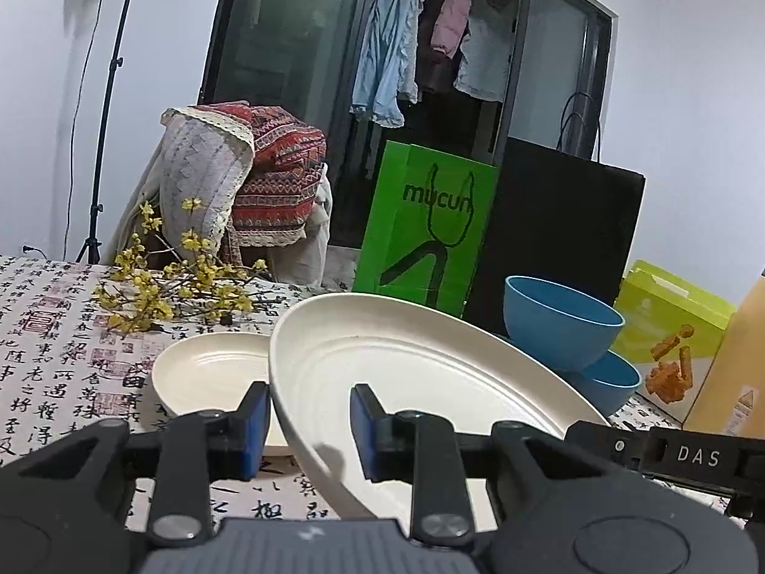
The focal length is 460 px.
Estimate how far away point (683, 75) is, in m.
2.119
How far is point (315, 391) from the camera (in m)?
0.183
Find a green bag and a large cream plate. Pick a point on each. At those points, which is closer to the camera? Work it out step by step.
Green bag: at (431, 205), depth ≈ 68.6 cm
Large cream plate: at (420, 358), depth ≈ 24.0 cm
Compare the depths: 24.0 < 68.6
Closer to the camera: large cream plate
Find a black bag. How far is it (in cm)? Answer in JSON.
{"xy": [563, 214], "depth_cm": 67.2}
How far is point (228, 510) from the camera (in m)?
0.290
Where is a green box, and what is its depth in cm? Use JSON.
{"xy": [669, 313], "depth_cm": 55.7}
